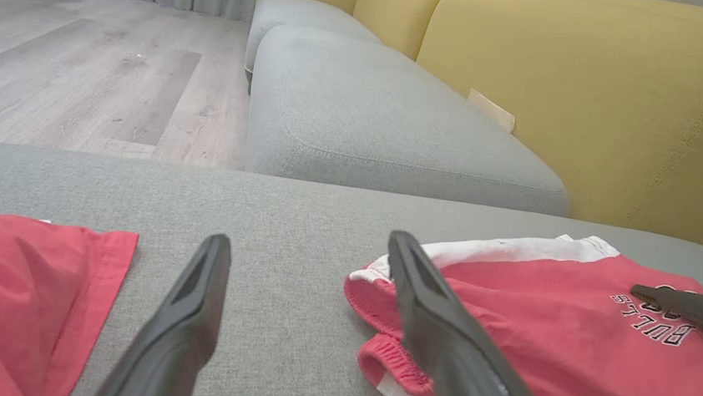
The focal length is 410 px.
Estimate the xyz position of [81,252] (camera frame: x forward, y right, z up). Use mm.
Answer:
(217, -155, -31)

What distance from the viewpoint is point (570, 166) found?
0.850m

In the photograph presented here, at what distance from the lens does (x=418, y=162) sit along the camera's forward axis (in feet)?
2.215

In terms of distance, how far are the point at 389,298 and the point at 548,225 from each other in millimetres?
331

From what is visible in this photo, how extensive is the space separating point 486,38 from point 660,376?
3.705ft

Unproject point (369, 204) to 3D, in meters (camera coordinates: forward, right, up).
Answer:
(0.421, 0.018, -0.007)

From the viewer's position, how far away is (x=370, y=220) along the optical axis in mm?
384

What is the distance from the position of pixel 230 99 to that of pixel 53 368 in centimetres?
163.5

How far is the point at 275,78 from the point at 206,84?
38.66 inches

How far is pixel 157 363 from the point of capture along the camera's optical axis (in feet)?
0.212

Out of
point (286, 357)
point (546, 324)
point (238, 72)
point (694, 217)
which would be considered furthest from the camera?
point (238, 72)

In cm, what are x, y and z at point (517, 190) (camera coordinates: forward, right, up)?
(72.8, 28.1, 1.1)

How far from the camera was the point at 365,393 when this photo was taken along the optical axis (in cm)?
21.7

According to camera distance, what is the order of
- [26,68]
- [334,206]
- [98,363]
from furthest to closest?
[26,68] > [334,206] > [98,363]

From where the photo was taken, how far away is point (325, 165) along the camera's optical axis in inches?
24.71

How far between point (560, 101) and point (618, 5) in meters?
0.207

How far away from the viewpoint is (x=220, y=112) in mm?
1523

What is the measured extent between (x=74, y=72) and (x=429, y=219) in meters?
1.672

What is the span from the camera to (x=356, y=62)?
1085mm

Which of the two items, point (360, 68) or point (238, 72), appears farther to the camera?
point (238, 72)

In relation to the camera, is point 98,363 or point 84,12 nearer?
point 98,363

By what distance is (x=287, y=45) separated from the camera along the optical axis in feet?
3.805

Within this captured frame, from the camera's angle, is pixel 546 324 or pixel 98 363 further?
pixel 546 324
